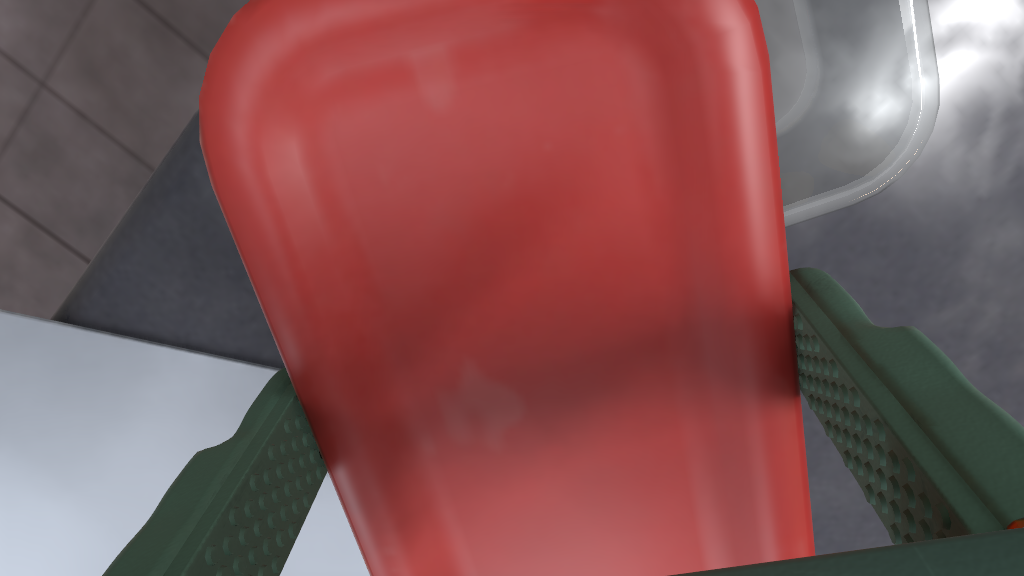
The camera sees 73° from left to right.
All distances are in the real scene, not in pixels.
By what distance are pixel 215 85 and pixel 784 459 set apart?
126mm

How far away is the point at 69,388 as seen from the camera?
0.296 metres

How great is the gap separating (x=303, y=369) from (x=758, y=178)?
9.1cm

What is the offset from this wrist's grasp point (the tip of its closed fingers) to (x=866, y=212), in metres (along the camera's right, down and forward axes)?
(0.122, -0.043, 0.102)

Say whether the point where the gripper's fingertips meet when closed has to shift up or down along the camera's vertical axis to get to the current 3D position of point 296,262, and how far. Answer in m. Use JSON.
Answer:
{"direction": "up", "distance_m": 0.020}

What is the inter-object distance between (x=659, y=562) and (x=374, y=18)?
4.96 inches

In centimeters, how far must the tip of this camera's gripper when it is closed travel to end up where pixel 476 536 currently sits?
4.3

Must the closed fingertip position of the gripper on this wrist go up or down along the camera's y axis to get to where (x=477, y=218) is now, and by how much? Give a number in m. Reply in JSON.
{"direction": "up", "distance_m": 0.028}

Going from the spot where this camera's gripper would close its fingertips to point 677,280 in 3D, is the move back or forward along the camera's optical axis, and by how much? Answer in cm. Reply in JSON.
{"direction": "back", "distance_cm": 2.2}

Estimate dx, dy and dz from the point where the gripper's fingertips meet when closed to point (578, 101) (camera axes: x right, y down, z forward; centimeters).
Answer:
(0.4, -4.7, -3.4)

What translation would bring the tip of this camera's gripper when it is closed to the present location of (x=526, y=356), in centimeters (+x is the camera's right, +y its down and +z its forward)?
(-0.4, -0.2, -1.4)

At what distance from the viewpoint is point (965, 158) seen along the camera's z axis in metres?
0.245

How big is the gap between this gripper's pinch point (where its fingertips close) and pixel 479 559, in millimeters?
49

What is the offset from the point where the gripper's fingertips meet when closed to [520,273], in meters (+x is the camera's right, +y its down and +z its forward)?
(-0.005, -0.018, -0.021)

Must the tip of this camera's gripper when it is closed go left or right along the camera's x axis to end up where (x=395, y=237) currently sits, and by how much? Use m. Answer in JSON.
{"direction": "left", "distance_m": 0.028}

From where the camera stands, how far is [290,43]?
0.370 feet

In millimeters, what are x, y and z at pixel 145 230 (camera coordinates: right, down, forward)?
(-142, -22, 270)

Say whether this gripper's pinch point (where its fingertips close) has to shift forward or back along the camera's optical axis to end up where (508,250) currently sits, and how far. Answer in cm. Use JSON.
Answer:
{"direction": "back", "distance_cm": 2.3}

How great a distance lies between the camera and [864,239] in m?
0.258

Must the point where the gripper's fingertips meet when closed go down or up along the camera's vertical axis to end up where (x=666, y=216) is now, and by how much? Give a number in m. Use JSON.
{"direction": "up", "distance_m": 0.028}
